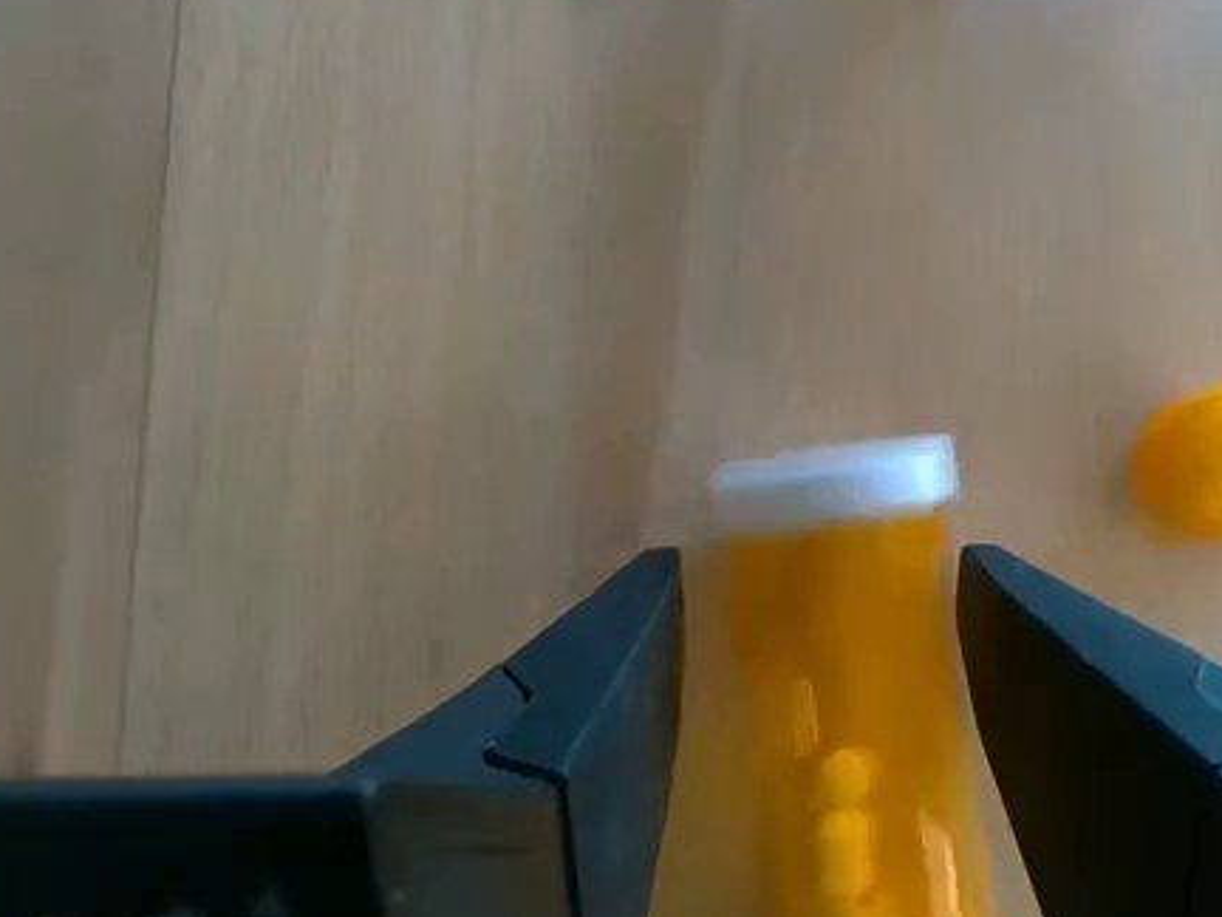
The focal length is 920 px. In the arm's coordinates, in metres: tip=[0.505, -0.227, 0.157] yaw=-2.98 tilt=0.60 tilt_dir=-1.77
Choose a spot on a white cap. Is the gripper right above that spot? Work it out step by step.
White cap: pixel (816, 485)
Where the gripper would land: (835, 580)
Offset right in the picture ≈ -0.004 m
Offset up in the picture ≈ 0.011 m
Picture right, in the arm's axes = (cos(yaw), sin(yaw)) = (cos(-2.98), sin(-2.98)) = (-0.987, -0.161)
Picture up, in the arm's axes = (-sin(yaw), cos(yaw)) = (0.161, -0.987)
Move = offset right × picture right + offset up × picture up = -0.004 × (-0.987, -0.161) + 0.011 × (0.161, -0.987) = (0.006, -0.010) m
Target = tip + move = (0.505, -0.227) + (0.006, -0.010) = (0.511, -0.237) m
Length of the move = √(0.006² + (-0.010)²) = 0.012 m
Lined up (within 0.02 m)? 0.012 < 0.02, so yes
